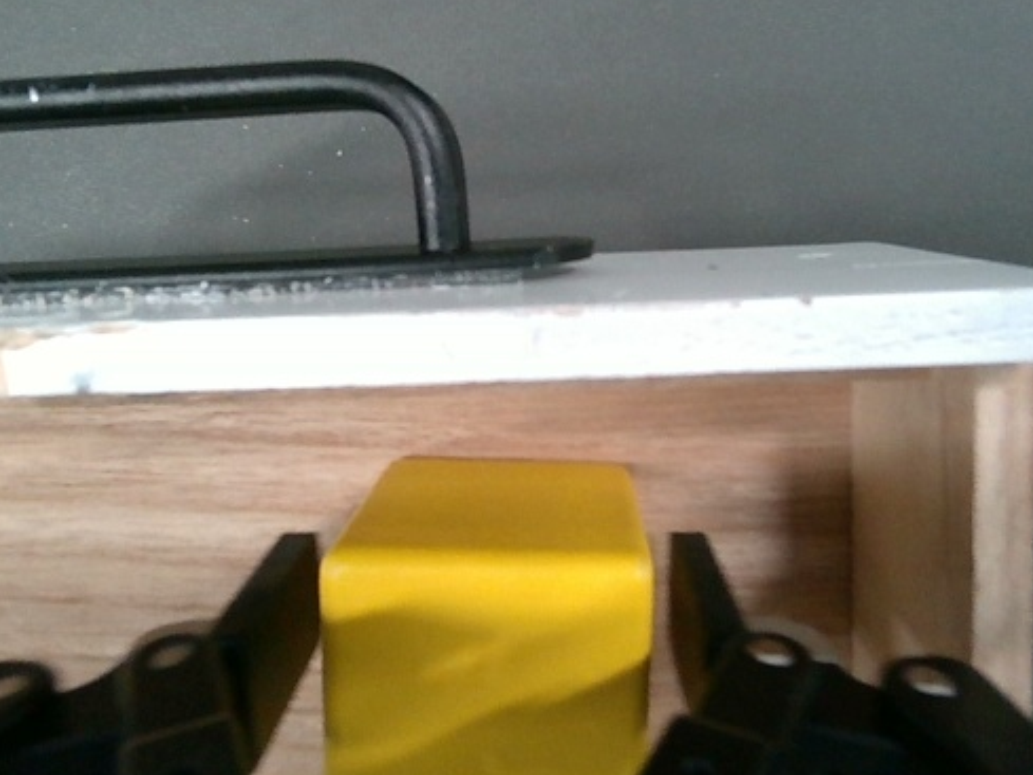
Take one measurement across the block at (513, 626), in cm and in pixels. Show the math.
Physical size ≈ 5.2 cm
Edge pixels: (324, 626), (651, 626)
Size in the image = 651 − 324 = 327 px
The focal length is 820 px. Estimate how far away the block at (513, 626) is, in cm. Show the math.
Depth = focal length × physical size ÷ size in the image = 820 × 5.2 ÷ 327 = 13.0 cm
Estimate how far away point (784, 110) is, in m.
0.268
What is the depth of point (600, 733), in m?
0.131
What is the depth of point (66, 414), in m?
0.167
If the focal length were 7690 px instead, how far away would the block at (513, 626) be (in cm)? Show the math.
Depth = focal length × physical size ÷ size in the image = 7690 × 5.2 ÷ 327 = 122.3 cm
